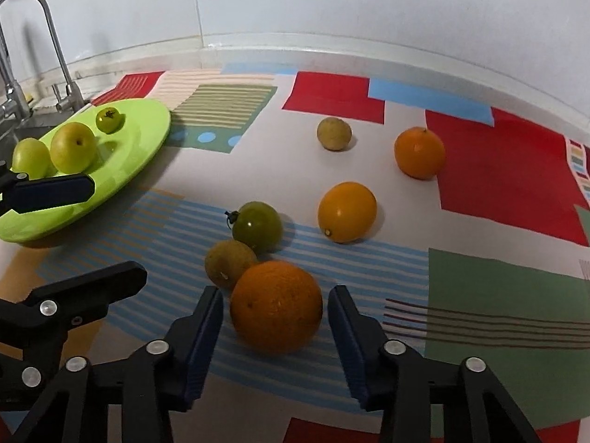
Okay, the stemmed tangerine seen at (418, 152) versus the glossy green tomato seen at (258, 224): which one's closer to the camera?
glossy green tomato
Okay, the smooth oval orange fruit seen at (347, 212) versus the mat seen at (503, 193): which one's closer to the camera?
smooth oval orange fruit
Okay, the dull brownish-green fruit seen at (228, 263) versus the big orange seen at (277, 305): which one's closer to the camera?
big orange
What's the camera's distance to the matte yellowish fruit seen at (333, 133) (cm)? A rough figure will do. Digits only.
22
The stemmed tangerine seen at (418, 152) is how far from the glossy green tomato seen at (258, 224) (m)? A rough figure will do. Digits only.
0.13
